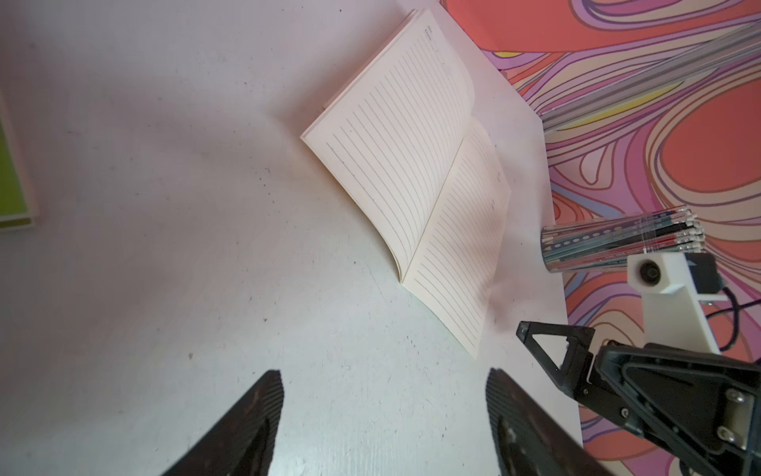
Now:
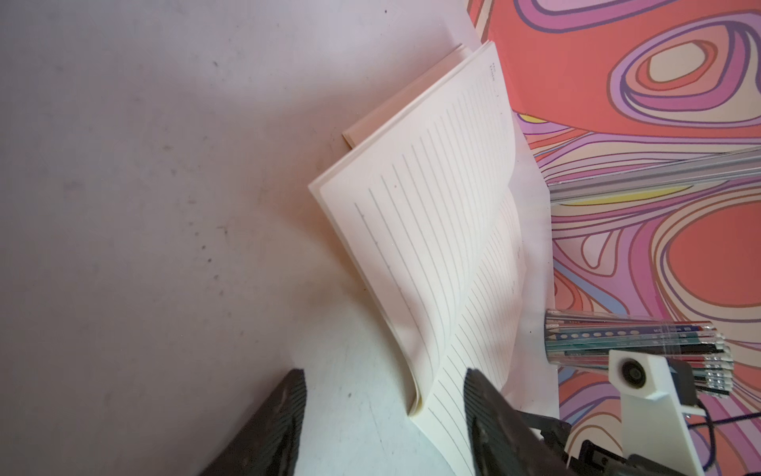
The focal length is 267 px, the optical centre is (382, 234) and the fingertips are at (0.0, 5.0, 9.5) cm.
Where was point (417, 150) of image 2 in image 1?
[369, 102]
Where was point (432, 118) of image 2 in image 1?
[378, 78]
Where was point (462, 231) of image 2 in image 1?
[417, 156]
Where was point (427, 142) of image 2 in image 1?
[377, 95]
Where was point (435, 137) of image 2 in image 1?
[381, 95]
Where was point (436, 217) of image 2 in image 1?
[391, 148]
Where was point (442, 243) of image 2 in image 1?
[403, 163]
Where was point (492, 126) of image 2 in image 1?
[435, 75]
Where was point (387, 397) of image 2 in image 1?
[381, 268]
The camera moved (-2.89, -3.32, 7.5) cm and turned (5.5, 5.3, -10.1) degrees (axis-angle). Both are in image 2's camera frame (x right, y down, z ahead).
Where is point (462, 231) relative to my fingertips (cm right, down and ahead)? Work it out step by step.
Same point in image 1: (417, 156)
Lens distortion: small
Without the rotation = (417, 156) rotated by (-5.5, -5.3, 10.1) degrees = (402, 189)
Shift in x = 402 - 462 = -60 px
Pixels from centre = 402 - 382 = 20 px
Depth = (focal length · move right - pixels from centre · move ahead) / shift = (267 · (-2.89) - 20 · 7.5) / (-60) = (-771.63 - 150) / (-60) = -921.63 / (-60) = 15.4 cm
Right of the camera = (x - centre x) · depth / focal length = (462 - 382) · 15.4 / 267 = 4.6 cm
Down from the camera = (y - centre y) · depth / focal length = (231 - 234) · 15.4 / 267 = -0.2 cm
Offset = (right, down, depth) - fingertips = (4.6, -0.2, 15.4) - (0.0, 5.0, 9.5) = (4.6, -5.2, 5.9) cm
Between the fingers? no
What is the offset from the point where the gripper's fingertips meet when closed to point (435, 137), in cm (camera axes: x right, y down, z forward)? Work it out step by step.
Same point in image 1: (381, 95)
Lens distortion: small
Without the rotation = (381, 95) rotated by (-5.5, -5.3, 10.1) degrees = (378, 126)
Shift in x = 378 - 435 = -57 px
Pixels from centre = 378 - 382 = -4 px
Depth = (focal length · move right - pixels from centre · move ahead) / shift = (267 · (-2.89) - (-4) · 7.5) / (-57) = (-771.63 - (-30)) / (-57) = -741.63 / (-57) = 13.0 cm
Right of the camera ≈ 2.6 cm
Down from the camera ≈ -4.4 cm
Offset = (right, down, depth) - fingertips = (2.6, -4.4, 13.0) - (0.0, 5.0, 9.5) = (2.6, -9.4, 3.5) cm
Between the fingers? no
